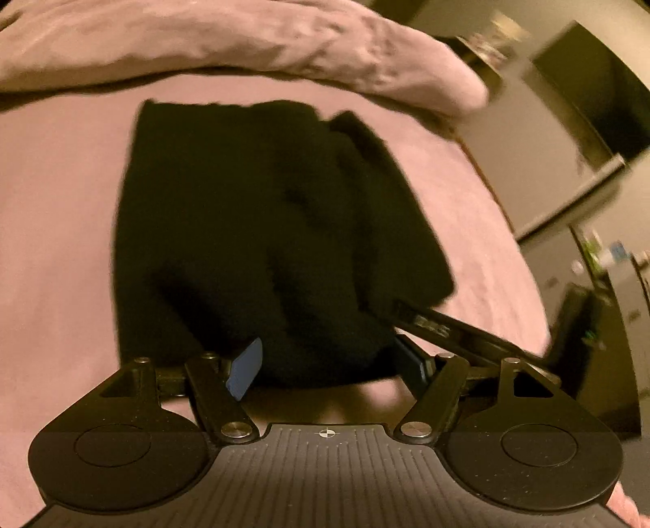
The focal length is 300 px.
lens-to-spot at pixel (336,24) distance (mm):
449
direct distance the spot at pixel (373,107)–the spot at pixel (336,24) (mm):
190
distance from camera to the spot at pixel (94,215) (mm):
237
lens-to-spot at pixel (379,96) distance (mm):
586
the spot at pixel (154,492) camera depth (mm):
38
camera depth of the spot at pixel (178,79) (mm):
357
